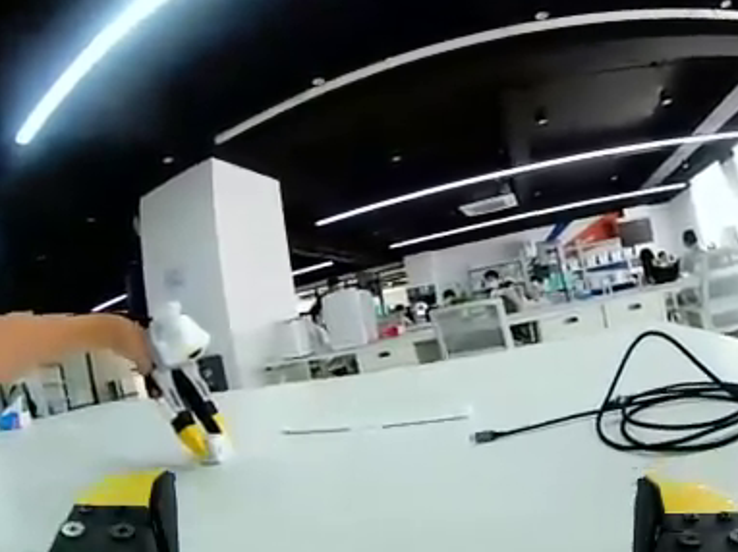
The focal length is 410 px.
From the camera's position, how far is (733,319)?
1744mm

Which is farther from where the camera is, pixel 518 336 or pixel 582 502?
pixel 518 336

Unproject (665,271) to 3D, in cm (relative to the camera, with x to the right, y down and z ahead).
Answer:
(233.9, -8.2, 261.7)

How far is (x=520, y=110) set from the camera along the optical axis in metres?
3.86

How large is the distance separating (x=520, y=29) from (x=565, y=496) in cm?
311.3

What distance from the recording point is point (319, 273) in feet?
19.43

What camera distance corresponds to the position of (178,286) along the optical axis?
3.46 meters

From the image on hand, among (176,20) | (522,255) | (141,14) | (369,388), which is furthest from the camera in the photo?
(522,255)

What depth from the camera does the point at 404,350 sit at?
263.6 cm

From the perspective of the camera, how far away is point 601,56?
2886mm

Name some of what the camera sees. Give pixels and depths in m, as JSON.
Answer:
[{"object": "table", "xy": [402, 491], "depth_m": 0.312}]

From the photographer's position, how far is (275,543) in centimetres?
24.8

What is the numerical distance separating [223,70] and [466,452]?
122.58 inches

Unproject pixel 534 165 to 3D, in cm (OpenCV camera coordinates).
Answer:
(220.2, -154.3, 506.4)

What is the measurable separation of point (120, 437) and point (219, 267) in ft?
8.61

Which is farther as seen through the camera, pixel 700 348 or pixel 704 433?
pixel 700 348

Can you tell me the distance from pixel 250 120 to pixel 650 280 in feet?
11.94

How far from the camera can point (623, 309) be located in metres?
2.09
